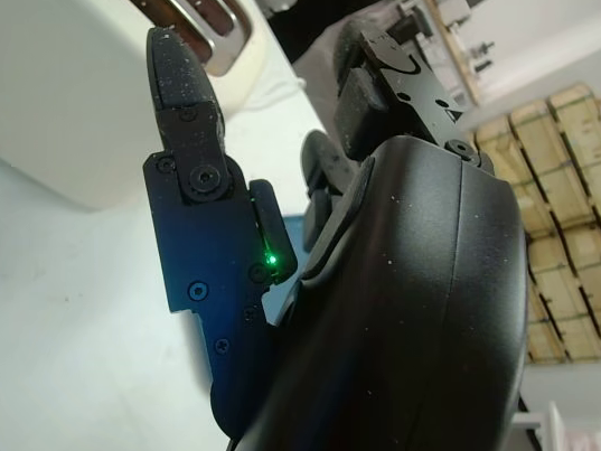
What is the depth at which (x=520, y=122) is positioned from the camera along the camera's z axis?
2.85m

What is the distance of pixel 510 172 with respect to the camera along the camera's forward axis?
299.2 cm

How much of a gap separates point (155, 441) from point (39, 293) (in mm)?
134

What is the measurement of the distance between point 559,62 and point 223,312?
3553mm

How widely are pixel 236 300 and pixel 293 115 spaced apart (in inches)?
21.04

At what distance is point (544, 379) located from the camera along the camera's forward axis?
10.878ft

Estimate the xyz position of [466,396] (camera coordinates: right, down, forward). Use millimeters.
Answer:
(27, 28, 57)

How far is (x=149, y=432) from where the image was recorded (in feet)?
0.80

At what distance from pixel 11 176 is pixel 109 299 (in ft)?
0.35

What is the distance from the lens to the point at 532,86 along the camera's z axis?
281.7cm

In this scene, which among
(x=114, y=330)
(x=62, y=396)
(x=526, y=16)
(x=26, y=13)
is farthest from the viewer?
(x=526, y=16)

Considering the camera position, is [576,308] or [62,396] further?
[576,308]

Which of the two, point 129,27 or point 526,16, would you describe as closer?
point 129,27

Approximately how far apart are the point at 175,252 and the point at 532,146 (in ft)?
11.41

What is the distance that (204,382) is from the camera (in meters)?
0.29

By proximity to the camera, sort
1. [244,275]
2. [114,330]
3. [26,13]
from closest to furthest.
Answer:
[244,275]
[26,13]
[114,330]

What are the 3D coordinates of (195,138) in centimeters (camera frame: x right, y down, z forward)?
(-2.5, -2.1, 7.9)

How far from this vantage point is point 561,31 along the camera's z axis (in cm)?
260.4

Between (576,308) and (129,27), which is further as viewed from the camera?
(576,308)

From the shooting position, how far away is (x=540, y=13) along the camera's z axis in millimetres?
2561

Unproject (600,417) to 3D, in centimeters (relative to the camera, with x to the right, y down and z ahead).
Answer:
(272.0, 174.6, 310.3)

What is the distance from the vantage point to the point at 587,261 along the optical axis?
8.760 ft
